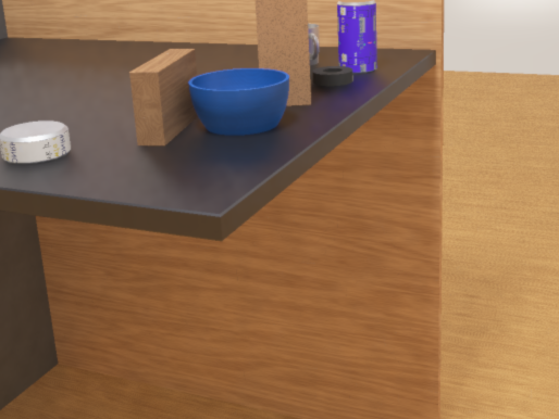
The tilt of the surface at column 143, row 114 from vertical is 0 degrees.
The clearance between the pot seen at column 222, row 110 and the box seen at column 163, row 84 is 0.9 centimetres.
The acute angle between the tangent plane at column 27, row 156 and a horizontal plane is 88 degrees.
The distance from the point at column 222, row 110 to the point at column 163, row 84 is 8.2 centimetres.
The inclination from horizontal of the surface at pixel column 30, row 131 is 1 degree.
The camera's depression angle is 22 degrees.
